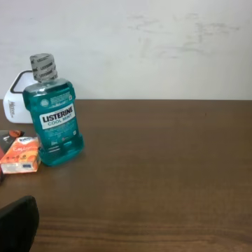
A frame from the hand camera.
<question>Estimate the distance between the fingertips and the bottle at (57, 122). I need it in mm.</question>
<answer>296 millimeters</answer>
